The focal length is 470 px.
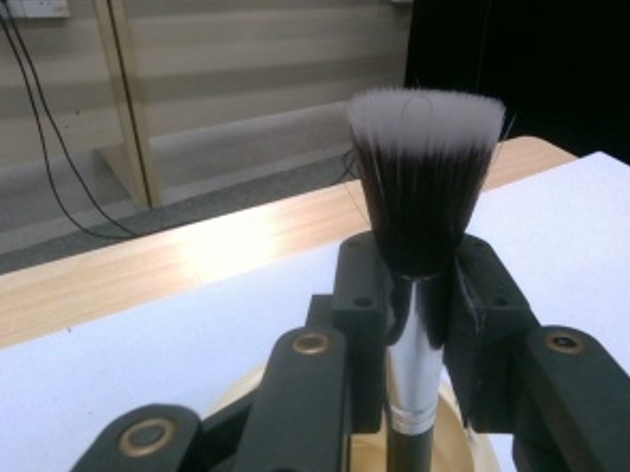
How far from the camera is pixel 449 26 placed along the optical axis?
1.267 m

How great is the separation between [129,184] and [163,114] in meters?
0.247

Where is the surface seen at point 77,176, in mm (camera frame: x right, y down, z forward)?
(-661, -168, 1384)

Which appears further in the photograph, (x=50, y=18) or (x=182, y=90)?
(x=182, y=90)

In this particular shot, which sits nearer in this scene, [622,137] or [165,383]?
[165,383]

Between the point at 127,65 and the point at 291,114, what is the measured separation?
680mm

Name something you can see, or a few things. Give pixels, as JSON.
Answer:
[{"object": "brush", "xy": [426, 178]}]

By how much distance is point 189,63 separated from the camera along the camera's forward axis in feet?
4.528

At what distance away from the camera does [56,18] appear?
1.144 m

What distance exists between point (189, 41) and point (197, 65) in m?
0.068

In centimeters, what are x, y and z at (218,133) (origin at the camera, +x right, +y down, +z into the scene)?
(-33.6, -36.5, 170.5)

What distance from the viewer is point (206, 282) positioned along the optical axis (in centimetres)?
36.6

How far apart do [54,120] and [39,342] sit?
1.136 meters

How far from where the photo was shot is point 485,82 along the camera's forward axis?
137.7 cm

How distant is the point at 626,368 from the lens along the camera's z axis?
287 millimetres

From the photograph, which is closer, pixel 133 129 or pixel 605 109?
pixel 605 109

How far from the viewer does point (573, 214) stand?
0.436m

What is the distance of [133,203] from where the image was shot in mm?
1539
